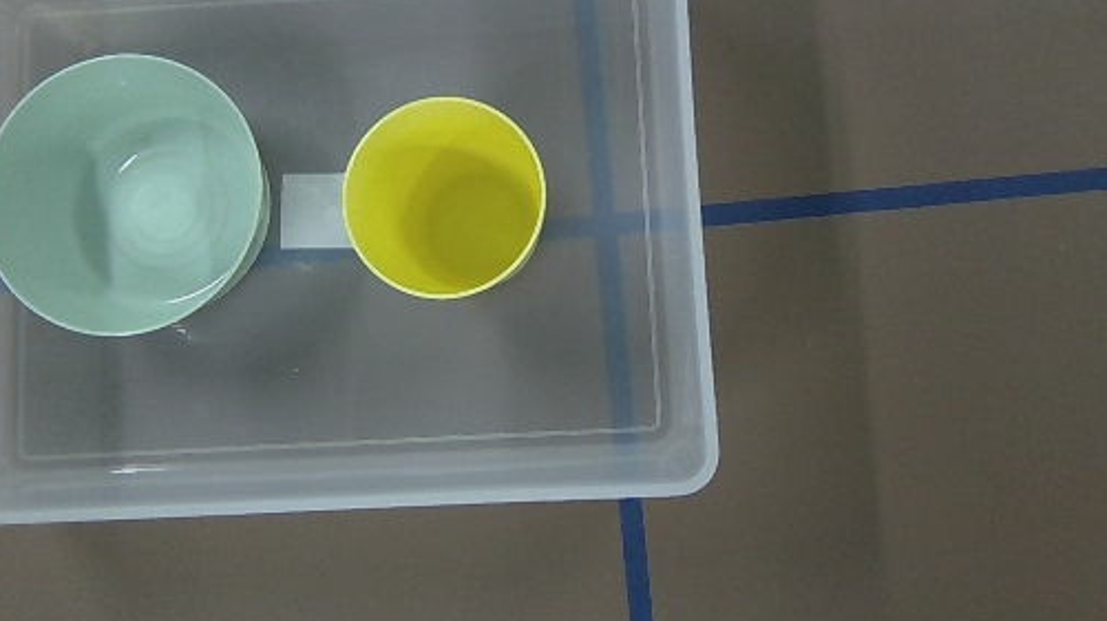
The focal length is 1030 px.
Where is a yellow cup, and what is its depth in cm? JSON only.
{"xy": [445, 184], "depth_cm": 46.8}
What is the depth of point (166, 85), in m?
0.457
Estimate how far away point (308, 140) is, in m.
0.480
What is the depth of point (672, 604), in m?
0.446
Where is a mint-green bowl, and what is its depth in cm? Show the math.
Position in the image: (127, 197)
Opposite edges: (59, 72), (182, 317)
Span in pixels = sqrt((182 - 59)^2 + (317 - 72)^2) = 274 px
Real span: about 11.7 cm
Depth = focal length * real span / span in pixels = 1030 * 11.7 / 274 = 44.0 cm
